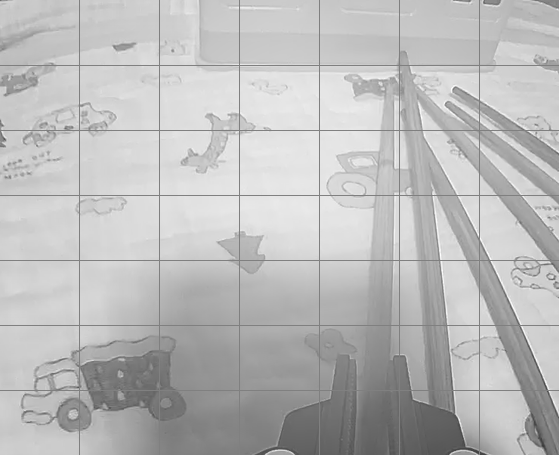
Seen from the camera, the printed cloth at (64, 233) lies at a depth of 16.8 cm.
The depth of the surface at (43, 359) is 13.3 cm.
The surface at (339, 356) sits 12.0 cm from the camera.
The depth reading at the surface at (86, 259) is 16.0 cm.
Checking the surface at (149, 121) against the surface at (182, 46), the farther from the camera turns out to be the surface at (182, 46).
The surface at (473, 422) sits 12.2 cm from the camera.
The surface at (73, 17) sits 27.6 cm from the camera.
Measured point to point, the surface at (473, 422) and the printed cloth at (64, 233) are 15.9 cm apart.
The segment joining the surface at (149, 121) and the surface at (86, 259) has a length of 8.3 cm.
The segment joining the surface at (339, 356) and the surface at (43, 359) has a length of 9.5 cm.
